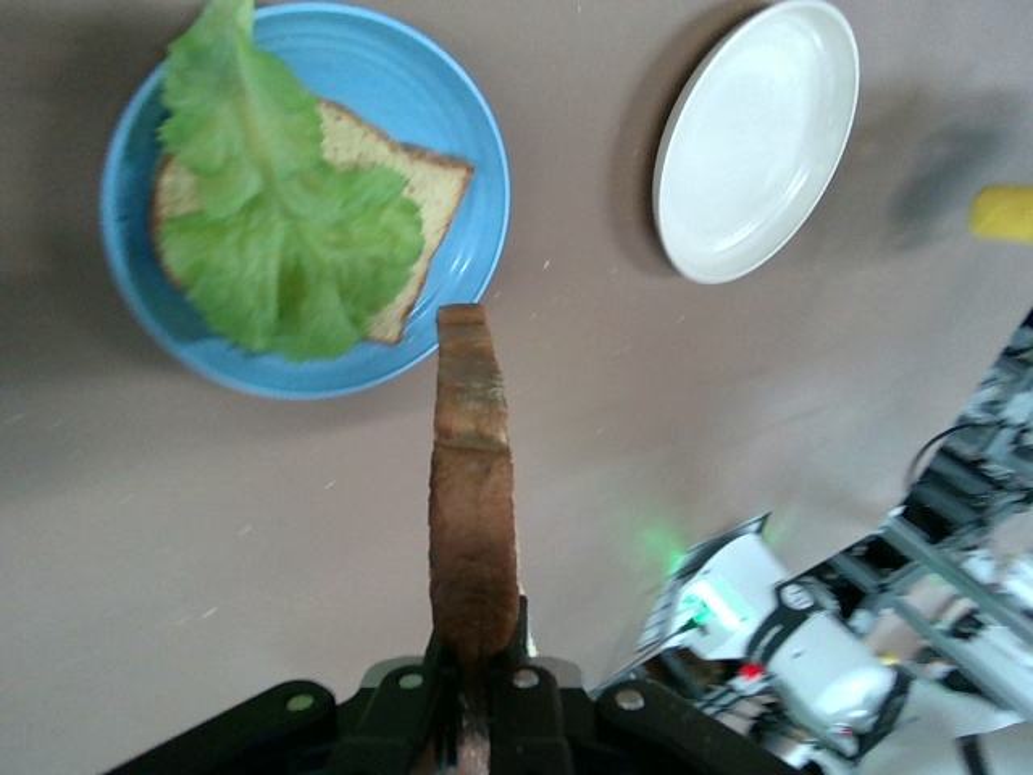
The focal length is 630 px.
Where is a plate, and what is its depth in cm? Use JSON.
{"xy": [357, 57], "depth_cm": 30.3}
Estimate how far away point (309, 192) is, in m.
0.277
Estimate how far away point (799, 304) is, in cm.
64.1
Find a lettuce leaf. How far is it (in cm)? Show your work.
Position in the image: (296, 249)
Opposite edges: (163, 84), (369, 325)
Span in the image = √((369 − 163)² + (325 − 84)²) = 317 px
Real span ≈ 13.6 cm
Distance = focal length × real span ÷ span in the image = 630 × 13.6 ÷ 317 = 27.0 cm
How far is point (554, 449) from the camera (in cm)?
55.8
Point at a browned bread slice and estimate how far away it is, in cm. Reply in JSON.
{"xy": [352, 144], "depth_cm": 28.8}
